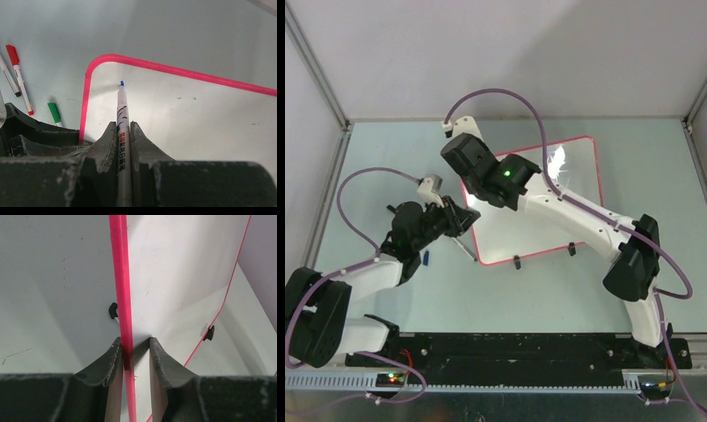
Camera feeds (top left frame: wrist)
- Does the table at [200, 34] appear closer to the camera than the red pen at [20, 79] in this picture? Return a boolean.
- false
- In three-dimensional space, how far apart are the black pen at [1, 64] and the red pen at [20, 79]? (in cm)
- Roughly 4.6 cm.
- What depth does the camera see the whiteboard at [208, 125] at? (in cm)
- The depth is 22.8 cm.
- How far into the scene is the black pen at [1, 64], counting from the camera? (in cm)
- About 33.3 cm from the camera.
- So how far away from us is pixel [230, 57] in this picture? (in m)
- I'd estimate 0.453 m.
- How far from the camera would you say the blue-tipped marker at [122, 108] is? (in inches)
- I'd estimate 5.6 in.
